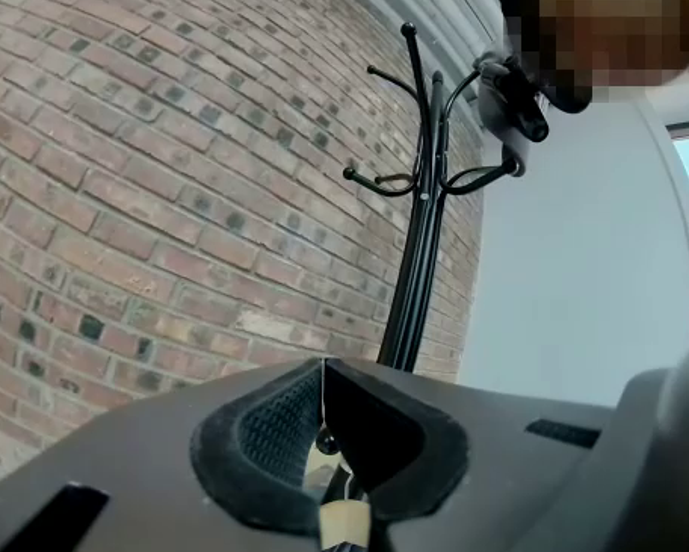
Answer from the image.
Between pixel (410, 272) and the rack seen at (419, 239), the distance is 51 millimetres.
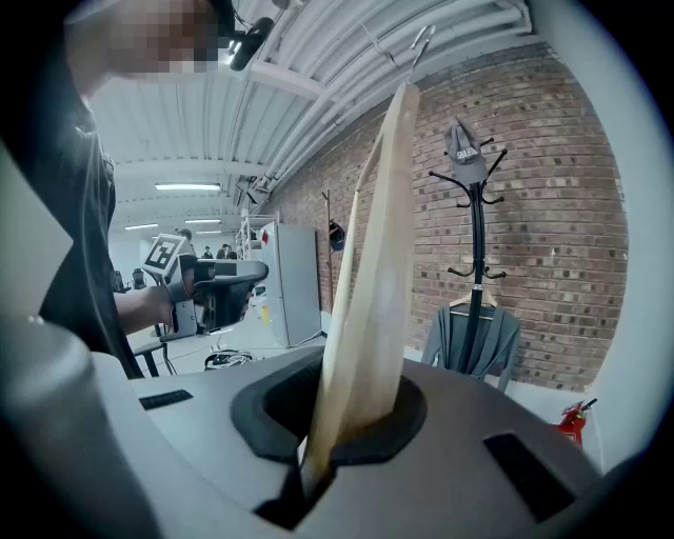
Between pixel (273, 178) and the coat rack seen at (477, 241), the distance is 2988 millimetres.
